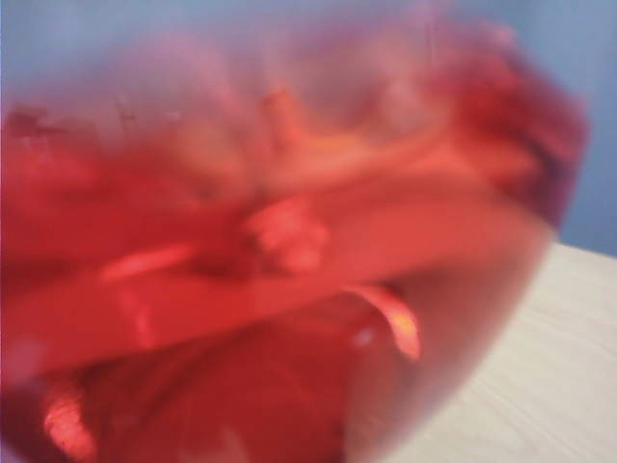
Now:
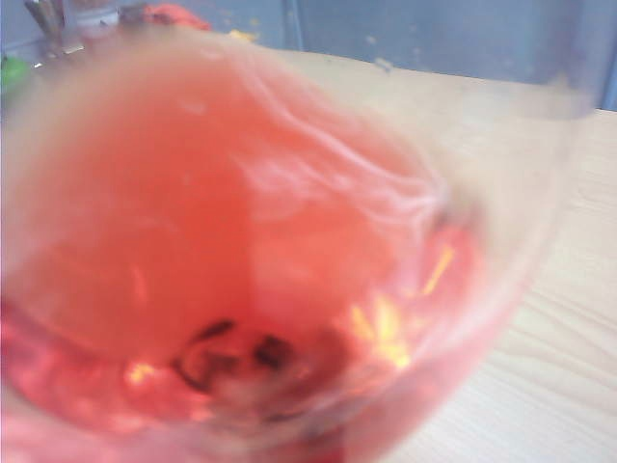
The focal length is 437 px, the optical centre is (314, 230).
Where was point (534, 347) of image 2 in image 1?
out of view
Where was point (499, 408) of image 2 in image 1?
out of view
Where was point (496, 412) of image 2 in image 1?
out of view
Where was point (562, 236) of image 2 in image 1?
out of view
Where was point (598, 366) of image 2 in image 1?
out of view
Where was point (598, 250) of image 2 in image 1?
out of view
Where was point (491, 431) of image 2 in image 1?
out of view
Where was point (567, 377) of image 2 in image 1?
out of view
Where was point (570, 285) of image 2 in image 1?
out of view
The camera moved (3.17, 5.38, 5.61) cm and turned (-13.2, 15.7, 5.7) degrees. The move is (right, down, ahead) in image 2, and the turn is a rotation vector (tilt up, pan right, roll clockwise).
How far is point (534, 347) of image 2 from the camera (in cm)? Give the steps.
Match in image 1: out of view, so can't triangulate
Depth ≈ 25.9 cm
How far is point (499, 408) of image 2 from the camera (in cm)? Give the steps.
Match in image 1: out of view, so can't triangulate
Depth ≈ 23.0 cm
